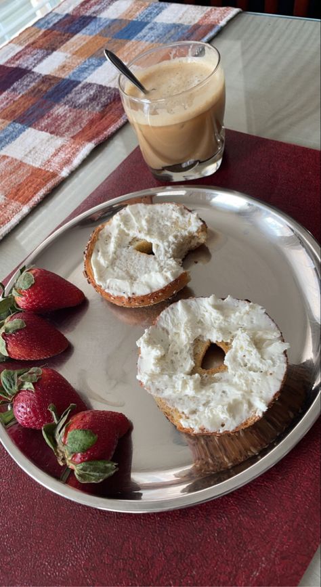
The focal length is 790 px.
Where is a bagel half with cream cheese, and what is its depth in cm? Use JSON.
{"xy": [221, 382], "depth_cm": 49.8}
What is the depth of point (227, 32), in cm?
81.9
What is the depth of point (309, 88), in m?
0.737
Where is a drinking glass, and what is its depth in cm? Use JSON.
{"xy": [178, 109], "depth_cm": 59.5}
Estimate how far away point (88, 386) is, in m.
0.546
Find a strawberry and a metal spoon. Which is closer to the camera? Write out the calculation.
Strawberry: pixel (87, 441), depth: about 47.5 cm
Metal spoon: pixel (124, 70), depth: about 62.6 cm
Compare the depths: 47.5 < 62.6
Closer: strawberry
